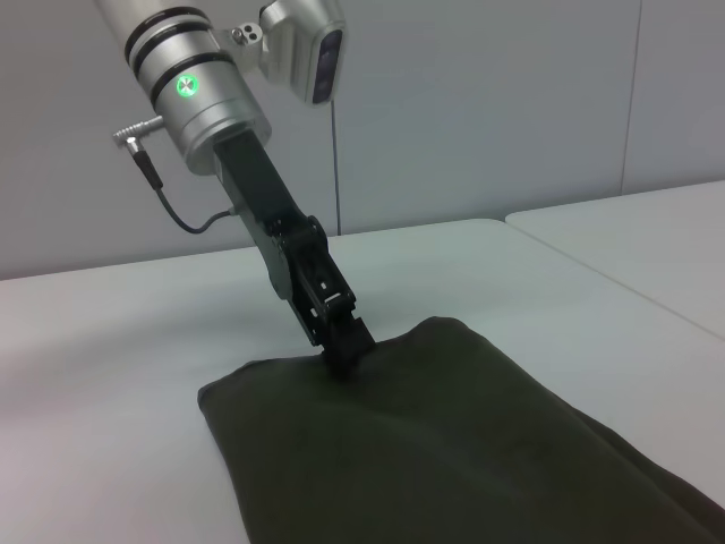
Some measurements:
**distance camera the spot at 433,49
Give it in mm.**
767

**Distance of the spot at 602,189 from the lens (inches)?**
36

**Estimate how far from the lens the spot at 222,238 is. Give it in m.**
0.77

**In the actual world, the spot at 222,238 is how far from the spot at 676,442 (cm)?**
52

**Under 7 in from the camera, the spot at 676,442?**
No.

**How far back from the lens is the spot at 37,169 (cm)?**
69

